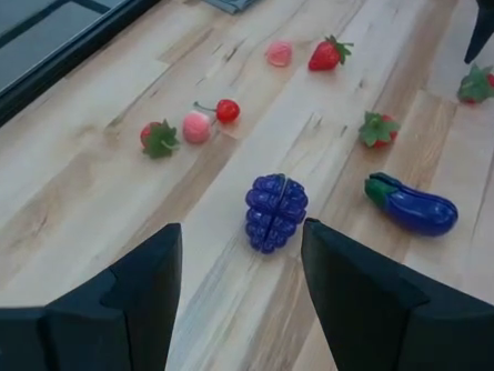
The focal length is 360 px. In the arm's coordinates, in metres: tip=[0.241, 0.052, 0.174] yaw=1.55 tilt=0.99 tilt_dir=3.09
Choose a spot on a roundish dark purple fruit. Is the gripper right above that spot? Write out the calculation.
Roundish dark purple fruit: at (275, 198)
Where the gripper would land: (210, 354)
Gap right in the picture ≈ 0.049 m
Gap up in the picture ≈ 0.102 m
Picture right, in the arm's axes = (cos(yaw), sin(yaw)) = (cos(1.55), sin(1.55)) = (0.021, 1.000)
Picture up, in the arm's axes = (-sin(yaw), cos(yaw)) = (-1.000, 0.021)
Move = gap right × picture right + gap up × picture up = 0.049 × (0.021, 1.000) + 0.102 × (-1.000, 0.021) = (-0.101, 0.051) m
New position = tip + move = (0.241, 0.052) + (-0.101, 0.051) = (0.140, 0.103) m
Length of the move = √((-0.101)² + 0.051²) = 0.113 m
Lined up (within 0.02 m)? 0.113 ≥ 0.02, so no
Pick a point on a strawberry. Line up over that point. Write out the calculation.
Strawberry: at (330, 53)
Where the gripper would land: (210, 354)
Gap right in the picture ≈ 0.137 m
Gap up in the picture ≈ 0.304 m
Picture right, in the arm's axes = (cos(yaw), sin(yaw)) = (cos(1.55), sin(1.55)) = (0.021, 1.000)
Picture up, in the arm's axes = (-sin(yaw), cos(yaw)) = (-1.000, 0.021)
Move = gap right × picture right + gap up × picture up = 0.137 × (0.021, 1.000) + 0.304 × (-1.000, 0.021) = (-0.301, 0.143) m
New position = tip + move = (0.241, 0.052) + (-0.301, 0.143) = (-0.060, 0.195) m
Length of the move = √((-0.301)² + 0.143²) = 0.333 m
Lined up to begin with (within 0.02 m)? 0.333 ≥ 0.02, so no
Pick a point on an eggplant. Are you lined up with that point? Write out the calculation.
Eggplant: at (421, 211)
Where the gripper would land: (210, 354)
Gap right in the picture ≈ 0.171 m
Gap up in the picture ≈ 0.100 m
Picture right, in the arm's axes = (cos(yaw), sin(yaw)) = (cos(1.55), sin(1.55)) = (0.021, 1.000)
Picture up, in the arm's axes = (-sin(yaw), cos(yaw)) = (-1.000, 0.021)
Move = gap right × picture right + gap up × picture up = 0.171 × (0.021, 1.000) + 0.100 × (-1.000, 0.021) = (-0.096, 0.173) m
New position = tip + move = (0.241, 0.052) + (-0.096, 0.173) = (0.145, 0.225) m
Length of the move = √((-0.096)² + 0.173²) = 0.198 m
Lined up (within 0.02 m)? 0.198 ≥ 0.02, so no
